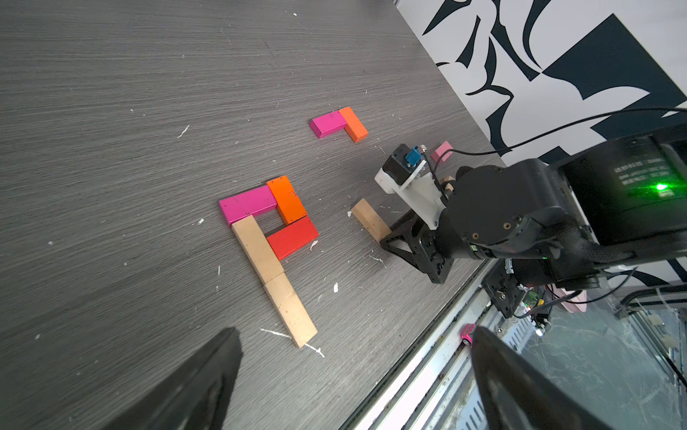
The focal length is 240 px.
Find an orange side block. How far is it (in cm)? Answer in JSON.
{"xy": [356, 130], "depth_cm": 42.5}
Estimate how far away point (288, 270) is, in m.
0.29
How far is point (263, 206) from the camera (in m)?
0.30
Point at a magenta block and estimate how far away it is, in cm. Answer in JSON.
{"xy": [330, 123], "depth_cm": 40.4}
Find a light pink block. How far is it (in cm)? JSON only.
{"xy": [254, 202], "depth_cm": 29.5}
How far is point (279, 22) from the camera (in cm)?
47.2
